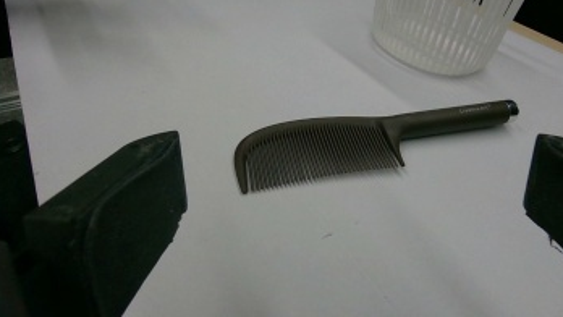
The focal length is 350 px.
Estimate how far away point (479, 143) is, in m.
0.267
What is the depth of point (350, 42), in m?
0.368
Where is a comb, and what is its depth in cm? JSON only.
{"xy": [330, 144], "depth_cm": 23.4}
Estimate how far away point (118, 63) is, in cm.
29.1
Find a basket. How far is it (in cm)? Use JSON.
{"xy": [453, 5], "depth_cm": 28.7}
